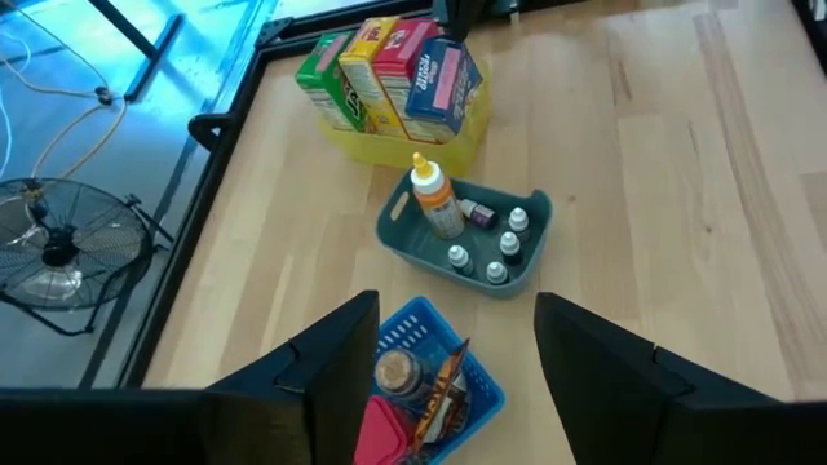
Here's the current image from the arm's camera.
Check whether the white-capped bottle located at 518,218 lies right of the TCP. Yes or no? yes
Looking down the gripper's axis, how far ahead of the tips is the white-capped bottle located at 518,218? around 27.4 cm
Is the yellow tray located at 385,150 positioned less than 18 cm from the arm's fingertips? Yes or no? no
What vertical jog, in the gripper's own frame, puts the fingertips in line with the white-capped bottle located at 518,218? 6.1 cm down
